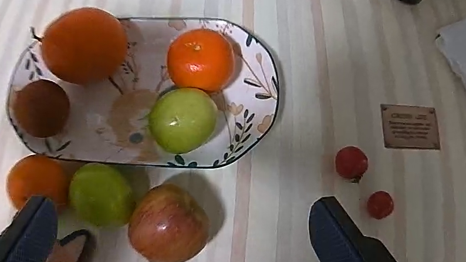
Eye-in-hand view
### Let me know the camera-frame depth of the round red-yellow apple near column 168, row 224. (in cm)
about 25.9 cm

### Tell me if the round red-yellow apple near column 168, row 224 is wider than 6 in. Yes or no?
no

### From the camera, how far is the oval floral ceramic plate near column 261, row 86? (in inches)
about 13.4 in

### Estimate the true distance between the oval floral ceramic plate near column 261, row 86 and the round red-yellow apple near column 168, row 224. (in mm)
about 159 mm

